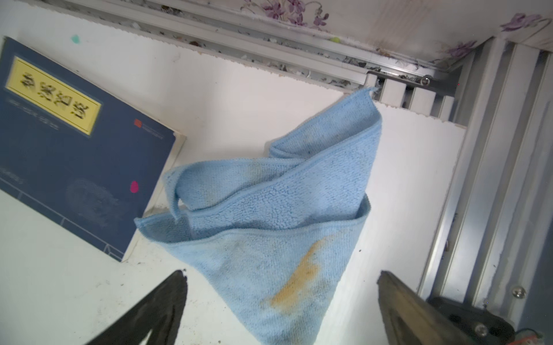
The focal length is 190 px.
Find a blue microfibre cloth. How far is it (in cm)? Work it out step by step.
Pixel: (265, 228)
Endpoints: (253, 159), (321, 320)
Span in pixels = √((321 - 253)² + (320 - 159)²) = 175 px
Real span ≈ 14.2 cm
Distance from the camera = focal length · real span / span in pixels = 190 · 14.2 / 175 = 15.4 cm
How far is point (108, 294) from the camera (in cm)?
19.2
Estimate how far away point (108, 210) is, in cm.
18.2
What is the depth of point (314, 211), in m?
0.162
